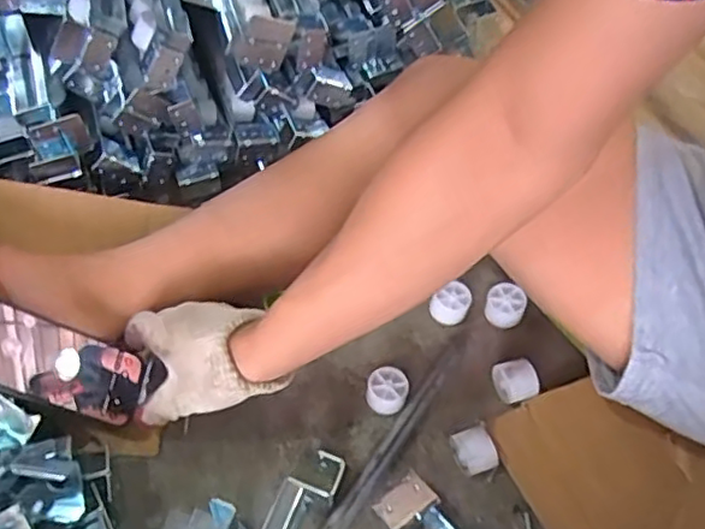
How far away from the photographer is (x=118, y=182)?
681 millimetres

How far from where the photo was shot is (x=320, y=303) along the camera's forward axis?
456mm

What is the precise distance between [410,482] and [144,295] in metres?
0.281

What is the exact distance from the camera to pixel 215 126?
0.714 meters

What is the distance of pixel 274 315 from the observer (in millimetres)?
475

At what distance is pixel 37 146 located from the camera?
62.0 cm

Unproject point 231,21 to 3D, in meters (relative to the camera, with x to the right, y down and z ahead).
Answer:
(-0.124, -0.241, 0.671)

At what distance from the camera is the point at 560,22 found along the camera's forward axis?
36.5 centimetres

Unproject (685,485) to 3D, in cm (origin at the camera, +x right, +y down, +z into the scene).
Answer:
(25.2, 17.3, 56.4)

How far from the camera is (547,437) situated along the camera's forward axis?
596mm

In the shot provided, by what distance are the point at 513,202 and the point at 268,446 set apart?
30.3 centimetres

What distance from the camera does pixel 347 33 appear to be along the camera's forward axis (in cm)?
72.6

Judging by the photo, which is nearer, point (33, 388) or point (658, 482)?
point (33, 388)

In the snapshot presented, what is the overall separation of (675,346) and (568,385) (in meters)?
0.122

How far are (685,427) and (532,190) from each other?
23.4 cm

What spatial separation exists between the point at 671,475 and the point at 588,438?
6.3cm

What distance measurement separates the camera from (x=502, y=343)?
646 millimetres

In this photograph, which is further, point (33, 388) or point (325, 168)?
point (325, 168)

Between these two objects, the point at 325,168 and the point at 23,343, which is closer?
the point at 23,343

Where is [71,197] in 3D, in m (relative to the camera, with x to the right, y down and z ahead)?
(-0.278, -0.065, 0.636)

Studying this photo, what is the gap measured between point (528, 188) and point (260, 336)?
20.3 cm
